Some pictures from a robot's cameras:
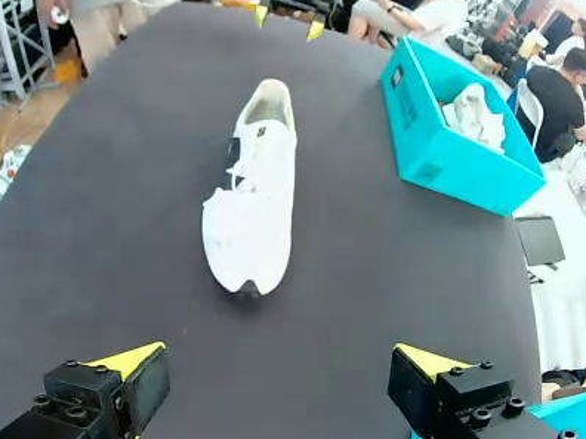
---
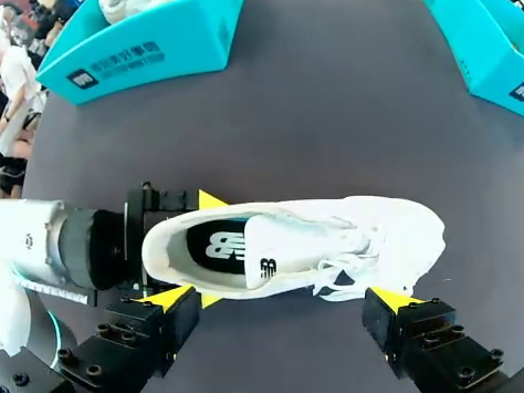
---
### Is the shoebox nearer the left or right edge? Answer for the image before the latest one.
right

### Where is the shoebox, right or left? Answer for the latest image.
left

